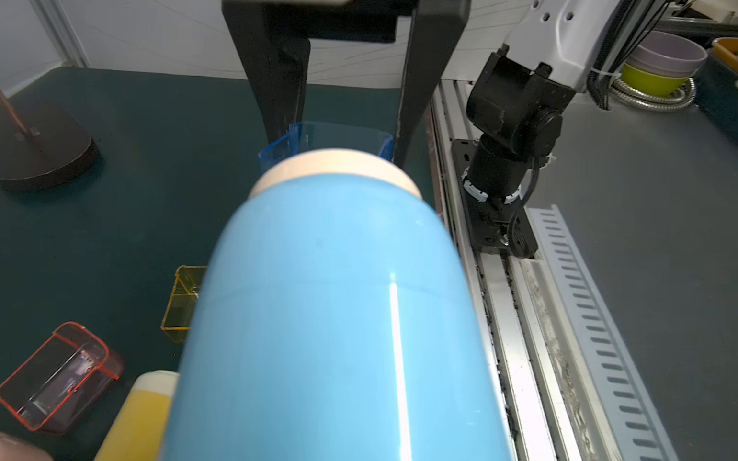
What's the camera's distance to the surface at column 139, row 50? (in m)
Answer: ~0.610m
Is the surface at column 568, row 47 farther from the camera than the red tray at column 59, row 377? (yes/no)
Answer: Yes
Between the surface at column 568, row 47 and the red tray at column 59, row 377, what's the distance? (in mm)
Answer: ~484mm
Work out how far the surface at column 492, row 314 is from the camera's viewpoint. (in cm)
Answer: ~32.1cm
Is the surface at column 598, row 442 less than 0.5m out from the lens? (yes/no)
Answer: Yes
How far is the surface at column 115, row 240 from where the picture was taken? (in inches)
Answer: ~12.8in
